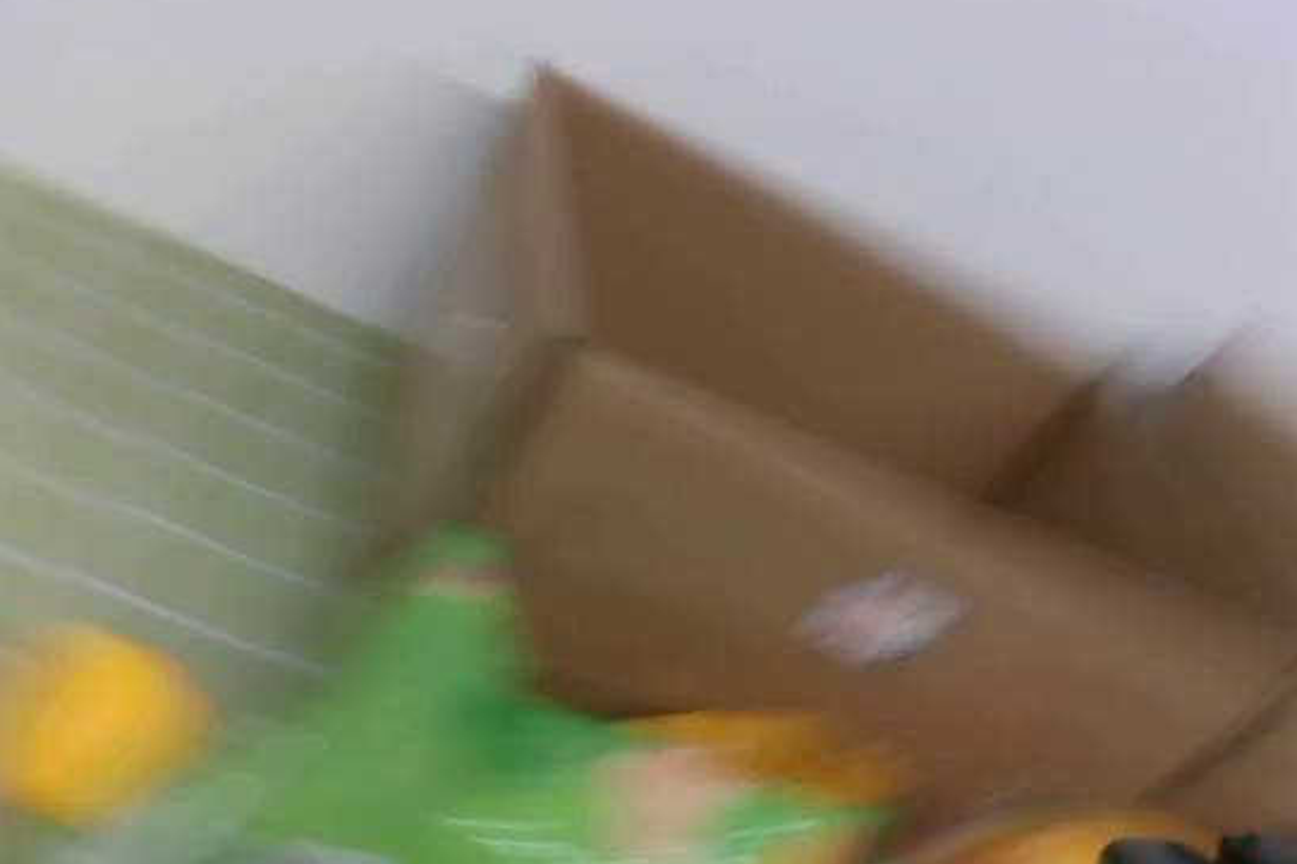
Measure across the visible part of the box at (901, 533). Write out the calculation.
True span ≈ 36.5 cm
Edge pixels: (416, 325), (1281, 696)
Span in pixels = √((1281 - 416)² + (696 - 325)²) = 941 px
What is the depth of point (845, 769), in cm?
52.1
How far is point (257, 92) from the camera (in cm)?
60.1
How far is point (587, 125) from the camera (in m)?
0.576
